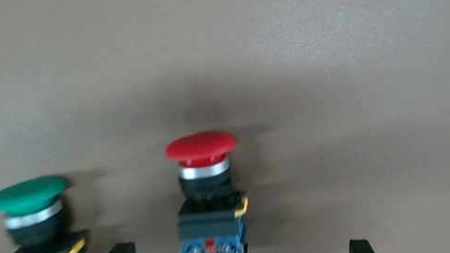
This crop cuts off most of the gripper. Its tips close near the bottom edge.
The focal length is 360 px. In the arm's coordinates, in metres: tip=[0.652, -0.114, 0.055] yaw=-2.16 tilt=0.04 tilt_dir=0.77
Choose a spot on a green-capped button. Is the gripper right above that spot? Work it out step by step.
Green-capped button: pixel (26, 198)
Going straight down, the gripper lands at: (253, 199)
Error right in the picture ≈ -0.128 m
Error up in the picture ≈ 0.010 m
Picture right, in the arm's axes = (cos(yaw), sin(yaw)) = (cos(-2.16), sin(-2.16)) = (-0.556, -0.831)
Picture up, in the arm's axes = (-sin(yaw), cos(yaw)) = (0.831, -0.556)
Move = error right × picture right + error up × picture up = -0.128 × (-0.556, -0.831) + 0.010 × (0.831, -0.556) = (0.079, 0.101) m
New position = tip + move = (0.652, -0.114) + (0.079, 0.101) = (0.731, -0.013) m
Distance to move = √(0.079² + 0.101²) = 0.128 m
Lined up (within 0.02 m)? 0.128 ≥ 0.02, so no
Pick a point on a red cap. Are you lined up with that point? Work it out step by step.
Red cap: pixel (201, 149)
Going straight down, the gripper lands at: (253, 199)
Error right in the picture ≈ -0.026 m
Error up in the picture ≈ 0.037 m
Picture right, in the arm's axes = (cos(yaw), sin(yaw)) = (cos(-2.16), sin(-2.16)) = (-0.556, -0.831)
Picture up, in the arm's axes = (-sin(yaw), cos(yaw)) = (0.831, -0.556)
Move = error right × picture right + error up × picture up = -0.026 × (-0.556, -0.831) + 0.037 × (0.831, -0.556) = (0.045, 0.001) m
New position = tip + move = (0.652, -0.114) + (0.045, 0.001) = (0.697, -0.113) m
Distance to move = √(0.045² + 0.001²) = 0.045 m
Lined up (within 0.02 m)? 0.045 ≥ 0.02, so no
